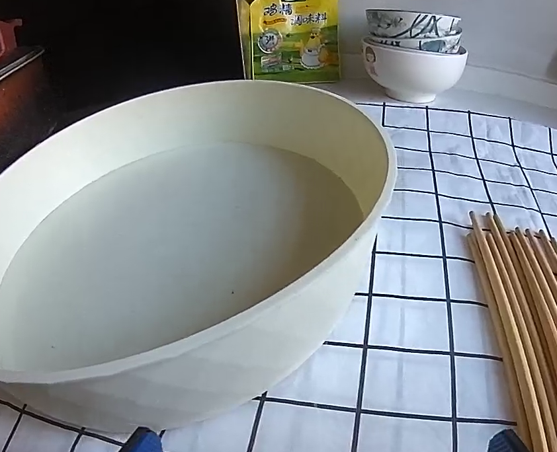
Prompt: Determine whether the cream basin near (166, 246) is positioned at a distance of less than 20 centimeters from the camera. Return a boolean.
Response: false

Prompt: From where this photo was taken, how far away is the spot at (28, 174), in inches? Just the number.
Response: 11

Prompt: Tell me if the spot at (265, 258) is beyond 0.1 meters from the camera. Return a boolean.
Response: true

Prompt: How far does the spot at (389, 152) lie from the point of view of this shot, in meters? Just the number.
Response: 0.20

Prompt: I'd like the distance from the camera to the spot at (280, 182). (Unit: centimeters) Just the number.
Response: 30

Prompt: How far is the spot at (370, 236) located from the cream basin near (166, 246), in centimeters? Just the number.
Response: 14

